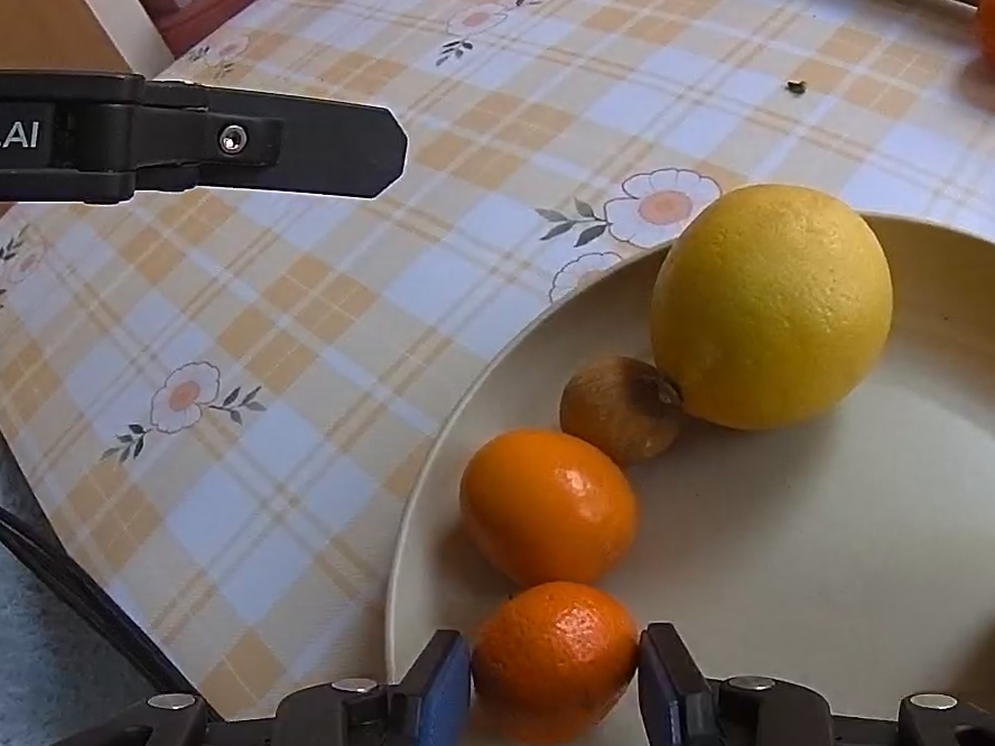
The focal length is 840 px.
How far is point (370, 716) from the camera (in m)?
0.099
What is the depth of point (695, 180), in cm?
26.9
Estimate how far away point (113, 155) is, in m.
0.110
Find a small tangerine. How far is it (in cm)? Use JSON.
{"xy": [556, 655], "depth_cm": 13.4}
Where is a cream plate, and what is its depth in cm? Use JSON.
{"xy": [873, 521], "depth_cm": 19.1}
